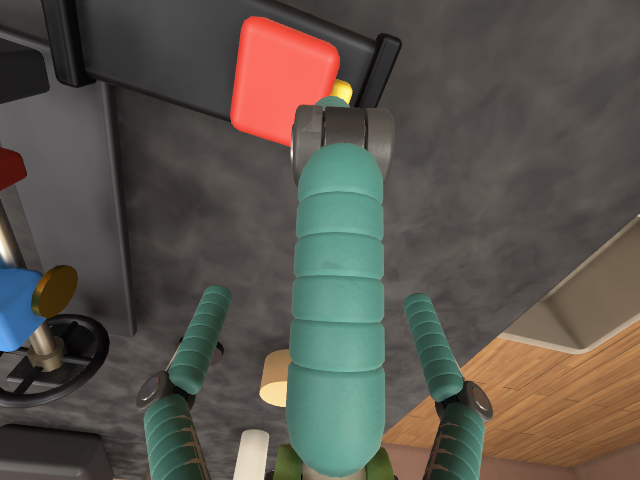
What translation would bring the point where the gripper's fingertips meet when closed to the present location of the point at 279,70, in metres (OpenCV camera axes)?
(-0.023, -0.097, 0.025)

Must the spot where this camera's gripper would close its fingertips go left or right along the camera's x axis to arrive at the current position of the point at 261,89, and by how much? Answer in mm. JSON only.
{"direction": "left", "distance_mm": 33}

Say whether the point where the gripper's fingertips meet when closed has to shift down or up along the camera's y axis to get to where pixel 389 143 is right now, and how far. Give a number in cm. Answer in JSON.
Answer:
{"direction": "up", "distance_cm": 2.0}

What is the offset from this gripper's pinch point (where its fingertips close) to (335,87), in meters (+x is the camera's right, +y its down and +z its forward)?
(0.008, -0.096, 0.041)

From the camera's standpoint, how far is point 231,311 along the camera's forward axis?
1.292ft

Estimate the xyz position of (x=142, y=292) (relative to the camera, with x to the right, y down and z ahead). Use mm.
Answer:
(-228, 68, 372)

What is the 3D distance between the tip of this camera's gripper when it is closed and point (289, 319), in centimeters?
29.5

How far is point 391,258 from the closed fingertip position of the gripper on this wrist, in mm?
221

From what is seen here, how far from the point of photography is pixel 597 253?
1.310 metres

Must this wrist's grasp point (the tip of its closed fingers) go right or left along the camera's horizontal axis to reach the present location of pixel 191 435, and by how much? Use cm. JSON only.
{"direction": "left", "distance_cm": 4.1}

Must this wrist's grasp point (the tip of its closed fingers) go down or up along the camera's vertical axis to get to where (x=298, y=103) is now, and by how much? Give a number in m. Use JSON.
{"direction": "up", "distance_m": 0.084}

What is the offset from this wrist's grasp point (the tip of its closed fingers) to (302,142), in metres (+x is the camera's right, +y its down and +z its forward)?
(-0.003, -0.020, -0.086)

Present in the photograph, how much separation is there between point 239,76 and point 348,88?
0.063 metres

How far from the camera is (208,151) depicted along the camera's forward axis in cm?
26.1

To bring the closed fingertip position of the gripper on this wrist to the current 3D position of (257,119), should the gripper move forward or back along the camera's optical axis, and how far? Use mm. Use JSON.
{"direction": "forward", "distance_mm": 41}

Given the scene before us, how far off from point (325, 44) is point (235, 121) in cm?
6.6

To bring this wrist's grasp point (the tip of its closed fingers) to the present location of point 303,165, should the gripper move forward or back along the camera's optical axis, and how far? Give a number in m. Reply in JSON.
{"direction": "back", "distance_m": 0.085}

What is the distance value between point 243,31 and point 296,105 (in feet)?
0.142

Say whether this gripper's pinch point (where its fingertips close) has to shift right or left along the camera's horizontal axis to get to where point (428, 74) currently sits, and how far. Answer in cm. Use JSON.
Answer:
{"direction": "right", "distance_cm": 8.3}

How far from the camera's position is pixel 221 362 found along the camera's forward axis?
1.544 feet
